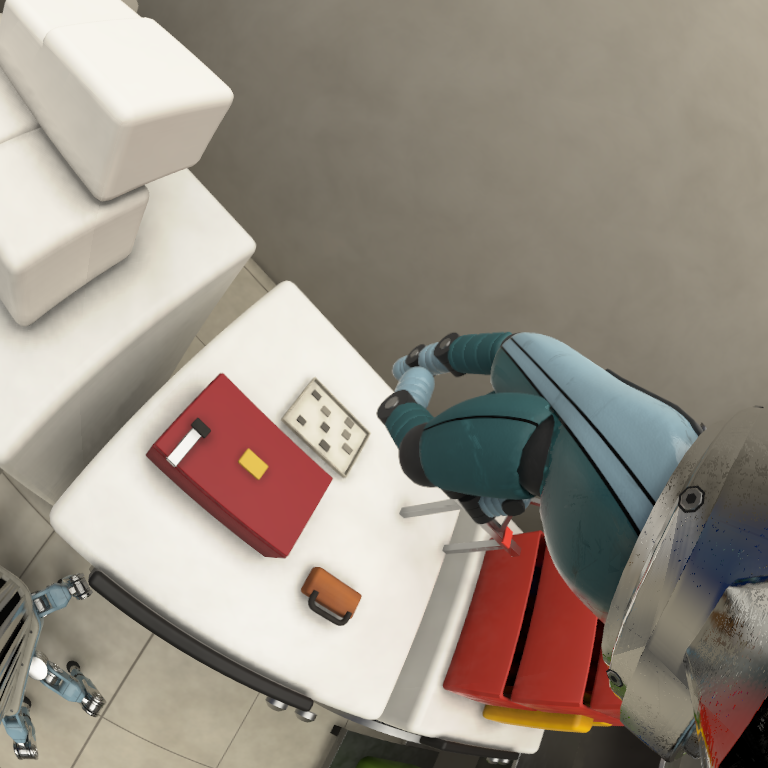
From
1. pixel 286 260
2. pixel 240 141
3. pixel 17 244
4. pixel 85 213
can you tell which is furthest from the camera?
pixel 286 260

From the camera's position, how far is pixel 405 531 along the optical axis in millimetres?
692

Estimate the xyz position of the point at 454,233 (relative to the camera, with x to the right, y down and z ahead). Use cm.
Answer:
(25.4, -54.3, 131.0)

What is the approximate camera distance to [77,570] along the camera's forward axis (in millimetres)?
832

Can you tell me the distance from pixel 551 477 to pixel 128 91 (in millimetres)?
464

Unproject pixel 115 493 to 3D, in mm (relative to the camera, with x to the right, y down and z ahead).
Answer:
(-335, 137, 389)

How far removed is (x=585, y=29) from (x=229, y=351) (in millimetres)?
1294

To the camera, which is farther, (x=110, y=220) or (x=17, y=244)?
(x=110, y=220)

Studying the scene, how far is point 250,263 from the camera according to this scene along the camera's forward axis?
1722 mm

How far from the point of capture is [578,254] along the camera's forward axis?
3.844 ft

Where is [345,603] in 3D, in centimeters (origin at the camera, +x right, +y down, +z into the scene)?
(-5.9, 33.5, 52.5)

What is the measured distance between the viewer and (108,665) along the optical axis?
29.99 inches

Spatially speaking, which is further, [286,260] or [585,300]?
[286,260]

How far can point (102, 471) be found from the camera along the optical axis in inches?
15.22

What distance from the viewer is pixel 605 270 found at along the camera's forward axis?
116.3 centimetres

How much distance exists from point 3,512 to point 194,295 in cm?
100.3

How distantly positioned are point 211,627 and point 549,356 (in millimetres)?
526

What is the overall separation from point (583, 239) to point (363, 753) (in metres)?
2.141

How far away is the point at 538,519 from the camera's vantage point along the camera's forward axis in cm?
219.5

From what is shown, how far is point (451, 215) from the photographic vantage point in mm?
1269

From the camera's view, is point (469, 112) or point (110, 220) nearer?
point (110, 220)

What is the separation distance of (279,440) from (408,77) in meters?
1.200

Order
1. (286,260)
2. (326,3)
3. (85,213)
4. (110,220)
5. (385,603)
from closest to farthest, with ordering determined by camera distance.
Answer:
(85,213)
(110,220)
(385,603)
(326,3)
(286,260)
